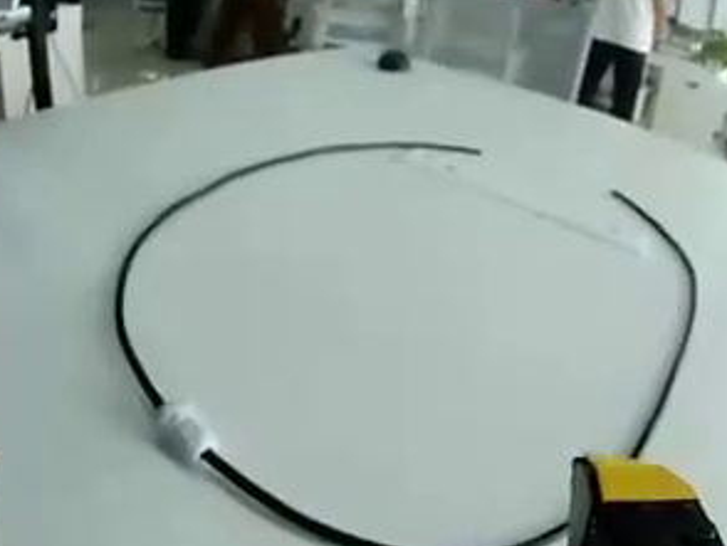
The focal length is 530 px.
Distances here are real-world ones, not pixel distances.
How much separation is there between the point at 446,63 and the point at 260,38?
2.433 meters

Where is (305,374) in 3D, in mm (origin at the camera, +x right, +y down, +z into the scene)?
(-32, 59, 300)

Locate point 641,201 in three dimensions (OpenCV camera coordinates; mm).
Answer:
(364, -79, 609)

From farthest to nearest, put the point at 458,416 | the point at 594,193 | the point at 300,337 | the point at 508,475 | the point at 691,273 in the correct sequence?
1. the point at 594,193
2. the point at 691,273
3. the point at 300,337
4. the point at 458,416
5. the point at 508,475

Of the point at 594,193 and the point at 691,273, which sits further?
the point at 594,193

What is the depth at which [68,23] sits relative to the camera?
1633 millimetres

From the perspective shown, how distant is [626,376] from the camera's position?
1.094ft

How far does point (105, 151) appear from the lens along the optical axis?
51.4cm

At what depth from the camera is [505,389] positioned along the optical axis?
1.027ft

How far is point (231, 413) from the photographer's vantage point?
0.265m

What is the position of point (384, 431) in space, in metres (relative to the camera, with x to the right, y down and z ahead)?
(0.013, 0.085, 0.274)

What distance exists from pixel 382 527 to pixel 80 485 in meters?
0.141

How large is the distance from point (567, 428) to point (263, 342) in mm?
193

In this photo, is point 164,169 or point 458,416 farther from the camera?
point 164,169

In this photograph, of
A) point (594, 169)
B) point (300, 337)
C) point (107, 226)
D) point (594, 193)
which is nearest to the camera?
point (300, 337)

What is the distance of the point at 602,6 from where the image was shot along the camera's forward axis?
7.229ft

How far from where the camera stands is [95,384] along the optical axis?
0.260 meters

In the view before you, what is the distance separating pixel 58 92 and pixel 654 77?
316.5cm

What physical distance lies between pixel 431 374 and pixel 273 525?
13.7 cm

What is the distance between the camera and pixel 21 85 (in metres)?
1.563

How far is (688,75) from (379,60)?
263.3 centimetres

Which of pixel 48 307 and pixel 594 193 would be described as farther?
pixel 594 193

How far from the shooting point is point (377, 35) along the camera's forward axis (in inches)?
114.58
